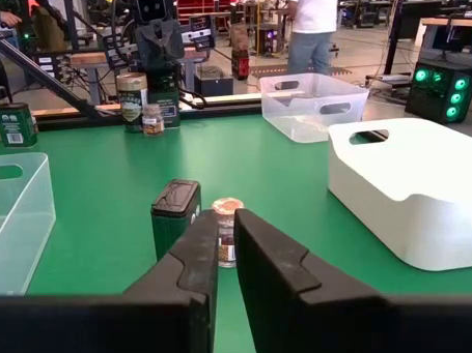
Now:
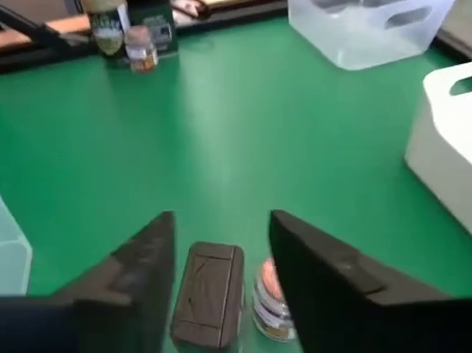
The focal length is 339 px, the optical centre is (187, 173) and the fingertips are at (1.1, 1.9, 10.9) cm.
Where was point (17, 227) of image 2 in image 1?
[51, 198]
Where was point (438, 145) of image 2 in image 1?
[340, 167]
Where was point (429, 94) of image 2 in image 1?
[332, 136]
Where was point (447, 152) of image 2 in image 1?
[344, 170]
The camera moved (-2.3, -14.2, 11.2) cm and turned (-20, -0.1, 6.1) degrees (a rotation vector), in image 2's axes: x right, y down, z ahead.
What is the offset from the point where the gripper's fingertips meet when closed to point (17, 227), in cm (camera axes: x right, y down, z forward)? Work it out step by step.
Same point in image 1: (51, 198)
Lens distortion: small
Corrected for the turn = (51, 198) rotated by (20, 0.1, -6.1) degrees = (45, 93)
Shift in y = 93 - 227 = -134 px
Pixels from centre = 93 - 173 = -80 px
Depth = (focal length * move down - pixels from centre * move ahead) / shift = (339 * (-14.2) - (-80) * 11.2) / (-134) = (-4813.8 - (-896)) / (-134) = -3917.8 / (-134) = 29.2 cm
Right of the camera ~ -14.8 cm
Down from the camera ~ 4.7 cm
From the fingertips = (right, down, depth) - fingertips = (-14.8, 4.7, 29.2) - (1.1, 1.9, 10.9) = (-15.9, 2.8, 18.3) cm
Would the fingertips close on that exact spot? no
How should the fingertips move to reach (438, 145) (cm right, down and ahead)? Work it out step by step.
Same point in image 1: (340, 167)
Lens distortion: small
Corrected for the turn = (340, 167) rotated by (20, 0.1, -6.1) degrees = (345, 25)
Shift in y = 25 - 145 = -120 px
Pixels from centre = 25 - 173 = -148 px
Depth = (focal length * move down - pixels from centre * move ahead) / shift = (339 * (-14.2) - (-148) * 11.2) / (-120) = (-4813.8 - (-1657.6)) / (-120) = -3156.2 / (-120) = 26.3 cm
Right of the camera ~ 19.7 cm
Down from the camera ~ -2.2 cm
From the fingertips = (right, down, depth) - fingertips = (19.7, -2.2, 26.3) - (1.1, 1.9, 10.9) = (18.6, -4.1, 15.4) cm
Would the fingertips close on that exact spot? no
